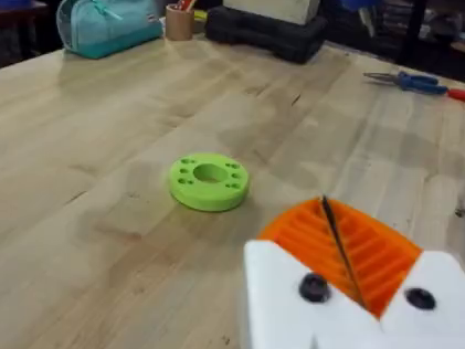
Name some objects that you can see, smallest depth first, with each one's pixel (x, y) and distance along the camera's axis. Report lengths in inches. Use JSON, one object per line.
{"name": "green plastic ring", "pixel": [212, 182], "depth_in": 18.1}
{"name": "blue pliers", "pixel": [405, 81], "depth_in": 30.7}
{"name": "black plastic case", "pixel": [288, 41], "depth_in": 31.3}
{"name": "wooden pen cup", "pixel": [179, 23], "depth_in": 32.3}

